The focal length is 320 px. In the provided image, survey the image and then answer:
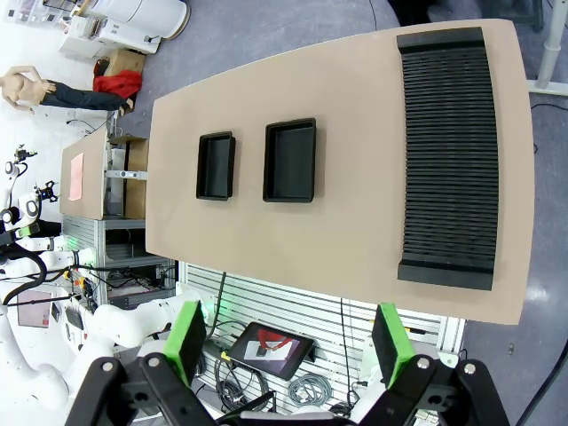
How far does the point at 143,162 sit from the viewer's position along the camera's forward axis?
2113mm

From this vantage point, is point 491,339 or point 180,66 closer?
point 491,339

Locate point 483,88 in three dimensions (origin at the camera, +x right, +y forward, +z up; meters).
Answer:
(0.365, 0.464, 0.243)

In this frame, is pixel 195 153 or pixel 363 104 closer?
pixel 363 104

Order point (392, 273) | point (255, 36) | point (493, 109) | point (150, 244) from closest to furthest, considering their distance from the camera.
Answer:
point (493, 109), point (392, 273), point (150, 244), point (255, 36)

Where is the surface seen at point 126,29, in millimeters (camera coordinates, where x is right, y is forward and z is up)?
(-1498, 2371, 1823)

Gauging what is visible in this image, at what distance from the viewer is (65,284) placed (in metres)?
2.199

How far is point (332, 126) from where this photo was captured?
681mm

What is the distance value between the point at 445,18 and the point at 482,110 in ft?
3.849

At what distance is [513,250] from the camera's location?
0.458 m

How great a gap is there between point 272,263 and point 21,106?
3202 millimetres

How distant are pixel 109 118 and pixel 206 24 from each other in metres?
1.704

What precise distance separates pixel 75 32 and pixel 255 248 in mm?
3056

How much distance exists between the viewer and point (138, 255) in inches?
90.98

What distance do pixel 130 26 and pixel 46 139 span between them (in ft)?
4.891

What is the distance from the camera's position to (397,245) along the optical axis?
60.2cm

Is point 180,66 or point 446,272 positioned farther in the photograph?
point 180,66

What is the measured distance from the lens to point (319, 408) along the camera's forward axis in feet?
2.781

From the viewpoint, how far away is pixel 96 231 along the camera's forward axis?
182.1 cm

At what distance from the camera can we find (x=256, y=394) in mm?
1006

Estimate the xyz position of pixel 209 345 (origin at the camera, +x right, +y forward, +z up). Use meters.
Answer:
(-0.270, 1.080, -0.456)

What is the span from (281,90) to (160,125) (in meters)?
0.564

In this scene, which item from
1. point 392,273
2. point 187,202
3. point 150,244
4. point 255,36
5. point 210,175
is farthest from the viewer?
point 255,36
